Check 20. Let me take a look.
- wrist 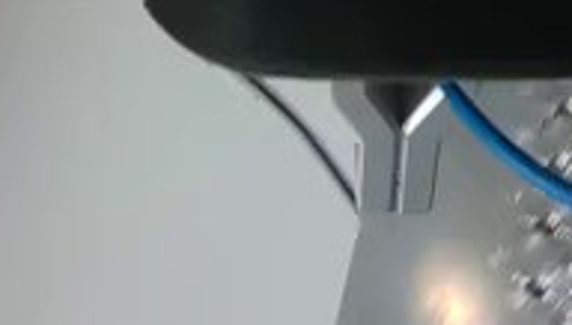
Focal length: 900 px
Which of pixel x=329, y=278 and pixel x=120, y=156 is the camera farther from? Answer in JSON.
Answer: {"estimate": "pixel x=120, y=156"}
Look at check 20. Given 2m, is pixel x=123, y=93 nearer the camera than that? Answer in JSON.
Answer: {"estimate": true}
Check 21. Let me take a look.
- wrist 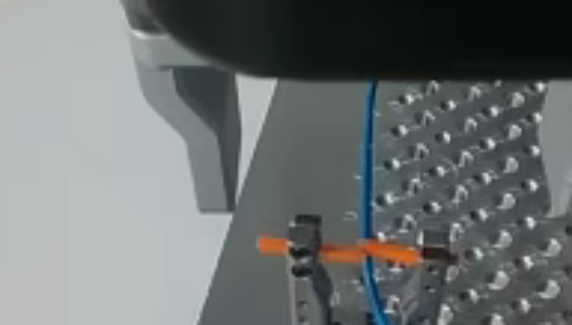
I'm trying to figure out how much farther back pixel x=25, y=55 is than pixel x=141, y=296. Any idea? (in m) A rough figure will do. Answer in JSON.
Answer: {"estimate_m": 0.1}
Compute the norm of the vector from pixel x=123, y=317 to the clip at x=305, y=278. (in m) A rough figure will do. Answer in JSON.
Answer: {"estimate_m": 0.2}
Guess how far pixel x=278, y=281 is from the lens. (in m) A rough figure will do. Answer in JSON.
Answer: {"estimate_m": 0.4}
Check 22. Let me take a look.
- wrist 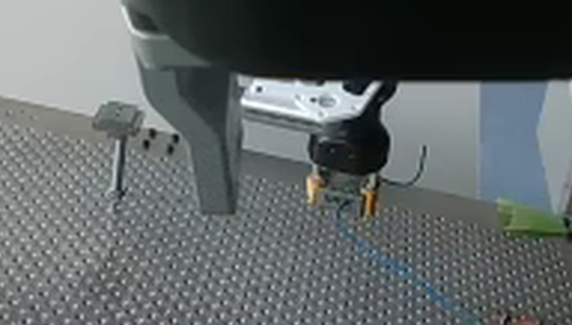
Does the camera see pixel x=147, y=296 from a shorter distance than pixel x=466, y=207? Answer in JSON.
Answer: {"estimate": true}
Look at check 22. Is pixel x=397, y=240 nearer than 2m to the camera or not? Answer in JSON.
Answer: {"estimate": true}
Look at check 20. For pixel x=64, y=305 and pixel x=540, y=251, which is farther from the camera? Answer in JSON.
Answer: {"estimate": "pixel x=64, y=305"}
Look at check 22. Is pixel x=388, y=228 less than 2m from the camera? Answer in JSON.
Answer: {"estimate": true}
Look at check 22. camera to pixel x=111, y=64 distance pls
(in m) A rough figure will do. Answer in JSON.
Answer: {"estimate_m": 1.6}
